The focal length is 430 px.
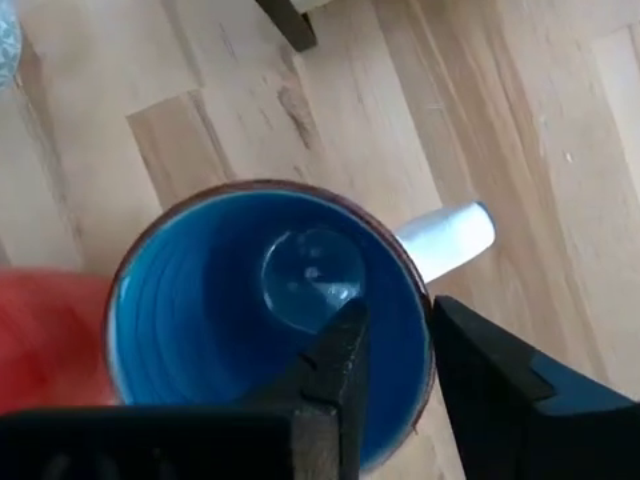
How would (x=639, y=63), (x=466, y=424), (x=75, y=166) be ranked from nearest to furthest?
(x=466, y=424) < (x=639, y=63) < (x=75, y=166)

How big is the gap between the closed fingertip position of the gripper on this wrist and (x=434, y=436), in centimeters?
14.3

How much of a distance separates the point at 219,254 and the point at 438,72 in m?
0.135

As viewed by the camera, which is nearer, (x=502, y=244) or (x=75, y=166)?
(x=502, y=244)

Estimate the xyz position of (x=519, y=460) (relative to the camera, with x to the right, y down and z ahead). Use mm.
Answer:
(30, 33, 62)

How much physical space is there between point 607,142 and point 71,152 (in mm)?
263

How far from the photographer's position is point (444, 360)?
0.315 feet

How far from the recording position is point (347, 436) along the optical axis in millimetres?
62

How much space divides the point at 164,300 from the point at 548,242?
6.71 inches

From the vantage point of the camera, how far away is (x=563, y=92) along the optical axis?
0.190m

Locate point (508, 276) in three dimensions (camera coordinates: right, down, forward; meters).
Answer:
(0.092, 0.018, 0.203)

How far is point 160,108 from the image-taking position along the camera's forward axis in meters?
0.223

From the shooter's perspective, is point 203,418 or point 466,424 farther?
point 466,424

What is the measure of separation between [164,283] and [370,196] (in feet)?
0.378

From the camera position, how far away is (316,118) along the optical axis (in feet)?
0.691

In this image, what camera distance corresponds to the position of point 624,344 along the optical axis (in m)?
0.197

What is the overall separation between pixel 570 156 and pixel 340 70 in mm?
116

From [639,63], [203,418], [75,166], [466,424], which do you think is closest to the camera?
[203,418]

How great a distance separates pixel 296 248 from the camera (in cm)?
15.8

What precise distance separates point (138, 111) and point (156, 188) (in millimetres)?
39

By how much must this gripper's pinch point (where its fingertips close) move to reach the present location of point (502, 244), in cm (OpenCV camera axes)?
(6.6, -1.6, 9.5)

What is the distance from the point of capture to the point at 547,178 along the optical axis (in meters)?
0.195

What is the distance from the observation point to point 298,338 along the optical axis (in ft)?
0.521

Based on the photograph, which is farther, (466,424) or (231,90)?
(231,90)

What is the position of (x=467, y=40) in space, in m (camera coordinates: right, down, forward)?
(0.069, -0.093, 0.195)

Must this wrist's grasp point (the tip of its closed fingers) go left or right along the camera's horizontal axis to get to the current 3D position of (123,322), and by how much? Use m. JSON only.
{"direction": "left", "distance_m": 0.070}

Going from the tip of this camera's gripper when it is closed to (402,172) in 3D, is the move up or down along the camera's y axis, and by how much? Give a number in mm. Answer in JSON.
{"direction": "up", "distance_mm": 51}
